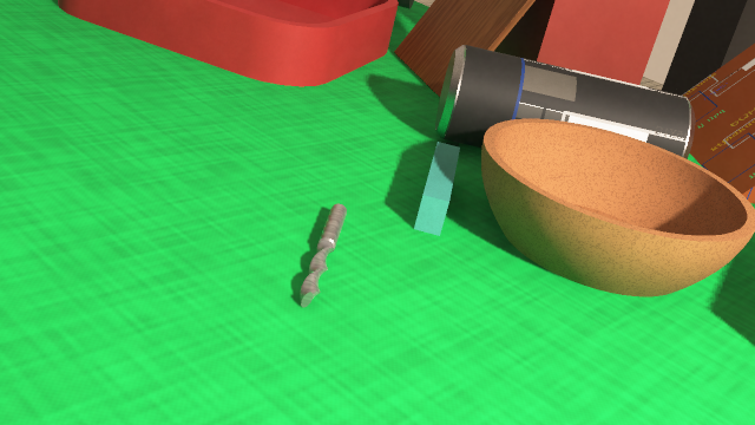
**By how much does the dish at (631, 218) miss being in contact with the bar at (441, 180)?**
approximately 1.3 centimetres

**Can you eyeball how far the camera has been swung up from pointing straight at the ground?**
approximately 65 deg

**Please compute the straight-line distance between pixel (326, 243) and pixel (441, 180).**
approximately 7.7 centimetres

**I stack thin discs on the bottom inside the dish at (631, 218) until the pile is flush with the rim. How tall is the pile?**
approximately 3.5 centimetres

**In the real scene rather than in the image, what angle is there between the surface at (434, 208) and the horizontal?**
approximately 90 deg

